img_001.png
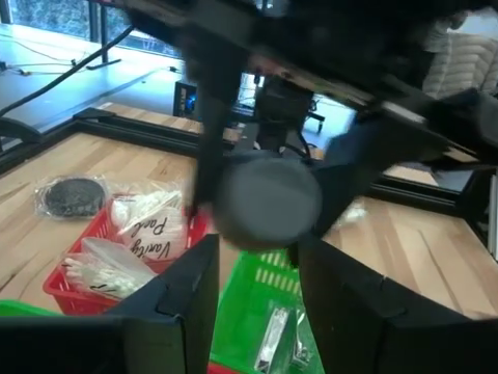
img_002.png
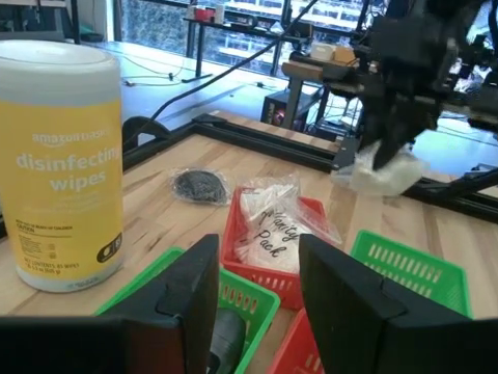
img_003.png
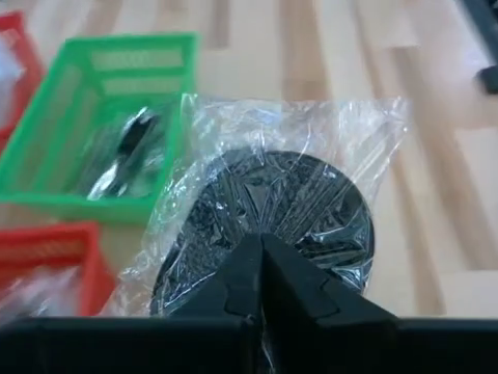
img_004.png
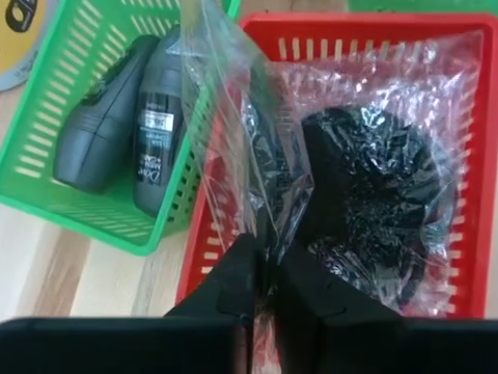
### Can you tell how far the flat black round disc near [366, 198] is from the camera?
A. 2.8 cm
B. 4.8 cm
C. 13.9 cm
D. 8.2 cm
C

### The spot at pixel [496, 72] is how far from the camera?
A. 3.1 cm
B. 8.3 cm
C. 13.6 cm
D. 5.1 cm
C

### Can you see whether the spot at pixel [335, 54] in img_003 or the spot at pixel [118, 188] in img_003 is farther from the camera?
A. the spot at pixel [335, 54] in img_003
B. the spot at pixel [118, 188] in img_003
A

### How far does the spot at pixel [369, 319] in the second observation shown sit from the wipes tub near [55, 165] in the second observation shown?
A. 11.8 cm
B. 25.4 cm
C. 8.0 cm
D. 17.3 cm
B

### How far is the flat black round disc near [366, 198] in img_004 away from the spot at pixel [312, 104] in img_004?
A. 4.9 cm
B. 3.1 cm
A

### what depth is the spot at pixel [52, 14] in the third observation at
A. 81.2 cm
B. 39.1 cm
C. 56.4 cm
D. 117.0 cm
B

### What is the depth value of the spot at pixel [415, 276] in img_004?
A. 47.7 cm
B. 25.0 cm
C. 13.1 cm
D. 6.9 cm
C

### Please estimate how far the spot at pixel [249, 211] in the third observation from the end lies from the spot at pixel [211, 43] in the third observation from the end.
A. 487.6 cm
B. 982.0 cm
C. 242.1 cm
A

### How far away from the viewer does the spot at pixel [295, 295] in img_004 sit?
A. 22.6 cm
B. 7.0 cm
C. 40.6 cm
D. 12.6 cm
B

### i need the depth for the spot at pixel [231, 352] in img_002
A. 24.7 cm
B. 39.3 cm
A

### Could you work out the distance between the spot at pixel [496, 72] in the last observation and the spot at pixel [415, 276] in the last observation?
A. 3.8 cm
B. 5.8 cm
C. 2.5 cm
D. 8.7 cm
D

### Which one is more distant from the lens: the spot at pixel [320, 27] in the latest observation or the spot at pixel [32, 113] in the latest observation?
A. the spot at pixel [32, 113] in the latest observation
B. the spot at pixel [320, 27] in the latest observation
A

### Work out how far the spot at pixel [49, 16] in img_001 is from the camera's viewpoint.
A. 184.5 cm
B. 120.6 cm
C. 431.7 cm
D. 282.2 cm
C

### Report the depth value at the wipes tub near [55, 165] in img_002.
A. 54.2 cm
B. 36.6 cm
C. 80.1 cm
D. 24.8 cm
D

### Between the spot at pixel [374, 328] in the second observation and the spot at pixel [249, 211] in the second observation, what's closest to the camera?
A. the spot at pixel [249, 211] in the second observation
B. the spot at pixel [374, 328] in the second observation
B

